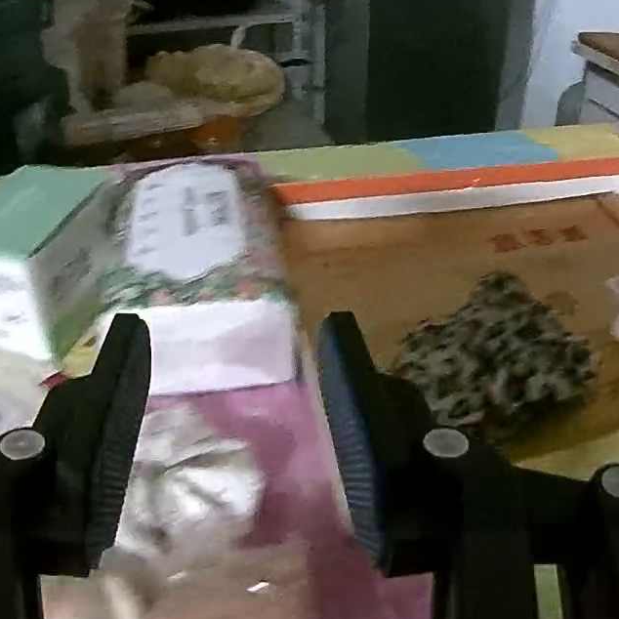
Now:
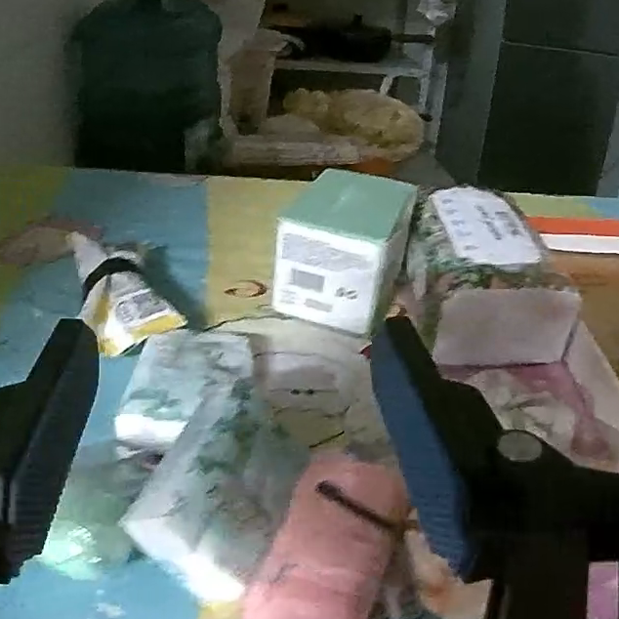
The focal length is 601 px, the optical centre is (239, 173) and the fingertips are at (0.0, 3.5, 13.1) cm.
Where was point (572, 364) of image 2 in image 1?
[307, 385]
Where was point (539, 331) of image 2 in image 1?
[240, 349]
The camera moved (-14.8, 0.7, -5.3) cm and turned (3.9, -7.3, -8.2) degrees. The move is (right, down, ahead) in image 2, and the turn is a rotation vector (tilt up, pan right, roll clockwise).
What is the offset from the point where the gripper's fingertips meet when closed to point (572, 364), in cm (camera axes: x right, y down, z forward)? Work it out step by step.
Same point in image 1: (307, 385)
Lens distortion: too large to triangulate
Depth by eye ≈ 29.6 cm
Right of the camera ≈ 19.3 cm
Down from the camera ≈ 11.1 cm
Offset = (right, down, depth) − fingertips = (19.3, 11.1, 29.6) − (0.0, 3.5, 13.1) = (19.3, 7.6, 16.5) cm
Between the fingers? no
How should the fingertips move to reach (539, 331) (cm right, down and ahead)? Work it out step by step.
Same point in image 1: (240, 349)
Lens distortion: too large to triangulate
Depth by eye ≈ 29.9 cm
Right of the camera ≈ 16.9 cm
Down from the camera ≈ 8.9 cm
Offset = (right, down, depth) − fingertips = (16.9, 8.9, 29.9) − (0.0, 3.5, 13.1) = (16.9, 5.4, 16.8) cm
Between the fingers? no
